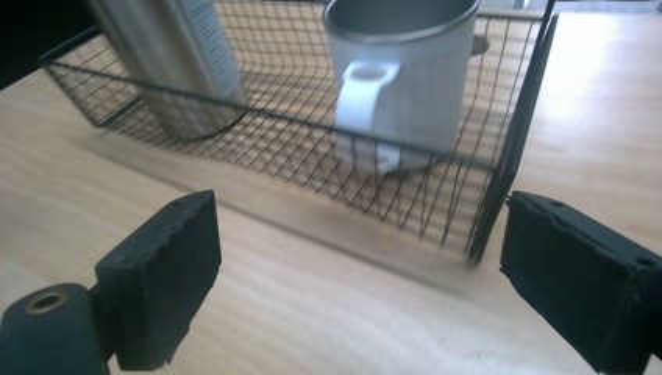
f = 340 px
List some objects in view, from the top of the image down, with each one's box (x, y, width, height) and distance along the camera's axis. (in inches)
1. white mug: [323, 0, 155, 173]; 6.8 in
2. black wire basket: [42, 0, 514, 262]; 11.7 in
3. stainless steel tumbler: [87, 0, 160, 139]; 9.9 in

